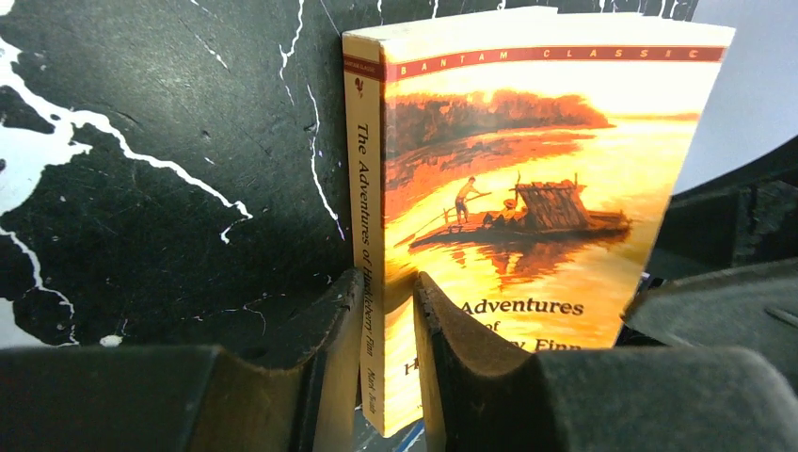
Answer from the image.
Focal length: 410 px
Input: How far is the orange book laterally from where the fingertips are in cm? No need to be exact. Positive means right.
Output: 4
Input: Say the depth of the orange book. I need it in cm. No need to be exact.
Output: 13
